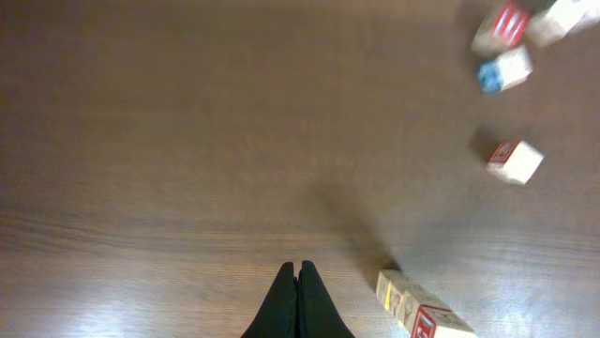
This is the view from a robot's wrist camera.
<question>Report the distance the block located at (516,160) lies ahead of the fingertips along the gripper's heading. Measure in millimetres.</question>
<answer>213 millimetres ahead.</answer>
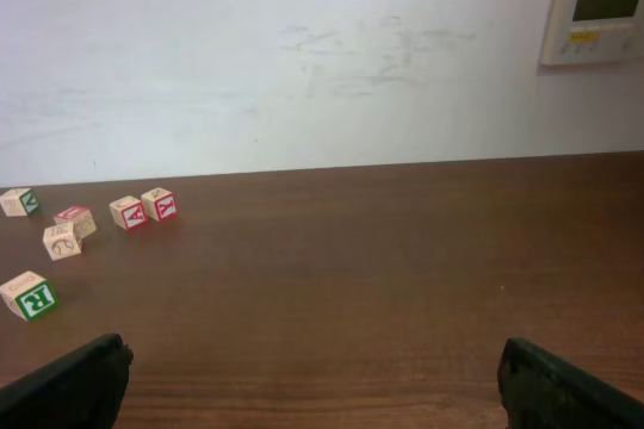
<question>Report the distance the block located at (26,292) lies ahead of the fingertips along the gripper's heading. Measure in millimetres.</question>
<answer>213 millimetres ahead.</answer>
